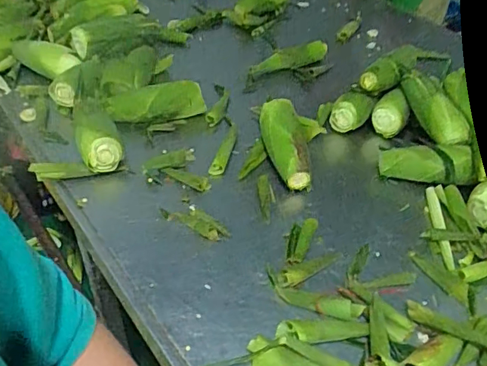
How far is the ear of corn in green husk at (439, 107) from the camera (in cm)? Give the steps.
Endpoints: (408, 72), (465, 143)
Actual size ~ 17.7 cm
Size in pixels = sqrt((465 - 408)**2 + (143 - 72)**2) = 91 px
Focal length ~ 470 px
Depth = focal length * actual size / size in pixels = 470 * 17.7 / 91 = 91.4 cm
